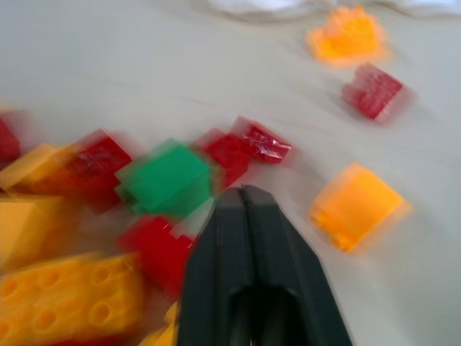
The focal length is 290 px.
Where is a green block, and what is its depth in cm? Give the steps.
Location: (168, 183)
Endpoints: (132, 206), (204, 161)
Size in pixels = √((204 - 132)² + (206 - 161)²) = 85 px
Actual size ≈ 4.3 cm
Depth = focal length · actual size / size in pixels = 290 · 4.3 / 85 = 14.7 cm
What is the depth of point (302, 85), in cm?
24.0
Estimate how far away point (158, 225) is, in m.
0.13
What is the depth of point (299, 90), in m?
0.24
